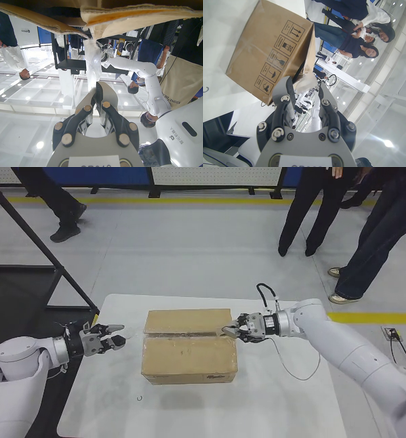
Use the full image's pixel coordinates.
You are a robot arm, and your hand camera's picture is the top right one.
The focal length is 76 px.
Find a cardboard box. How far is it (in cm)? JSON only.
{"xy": [269, 52], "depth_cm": 18.6}
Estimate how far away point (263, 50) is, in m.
0.187
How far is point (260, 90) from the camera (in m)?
0.200
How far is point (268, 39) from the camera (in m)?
0.183
